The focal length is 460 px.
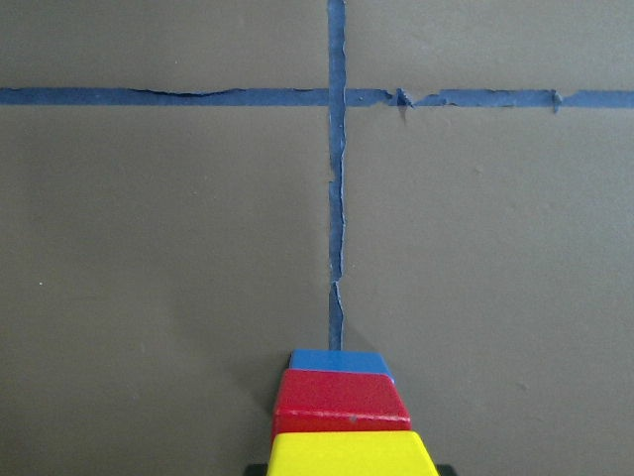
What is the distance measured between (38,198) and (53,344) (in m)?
0.083

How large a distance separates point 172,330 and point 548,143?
9.44 inches

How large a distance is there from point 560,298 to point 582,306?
1.4cm

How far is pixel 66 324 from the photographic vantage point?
0.261 meters

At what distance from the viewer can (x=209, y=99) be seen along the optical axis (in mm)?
261

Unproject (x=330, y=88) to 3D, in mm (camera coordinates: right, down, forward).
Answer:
(7, -86, 262)

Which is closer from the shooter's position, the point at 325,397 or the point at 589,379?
the point at 325,397

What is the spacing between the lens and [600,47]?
26.4cm

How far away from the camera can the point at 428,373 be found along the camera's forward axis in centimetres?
26.4

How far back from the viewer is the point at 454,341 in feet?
0.868

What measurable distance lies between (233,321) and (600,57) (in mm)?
260

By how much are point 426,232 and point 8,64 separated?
255 millimetres

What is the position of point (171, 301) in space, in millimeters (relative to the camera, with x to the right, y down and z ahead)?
(-83, 35, 262)

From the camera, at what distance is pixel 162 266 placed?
0.858 feet

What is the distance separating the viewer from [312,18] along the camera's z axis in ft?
0.857

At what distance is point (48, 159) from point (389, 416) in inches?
8.99

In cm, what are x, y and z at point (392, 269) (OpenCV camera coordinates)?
(4.3, 1.6, 26.3)

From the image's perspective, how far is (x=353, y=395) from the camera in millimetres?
191

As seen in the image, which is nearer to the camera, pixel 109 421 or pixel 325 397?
pixel 325 397

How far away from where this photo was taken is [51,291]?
26.1 centimetres
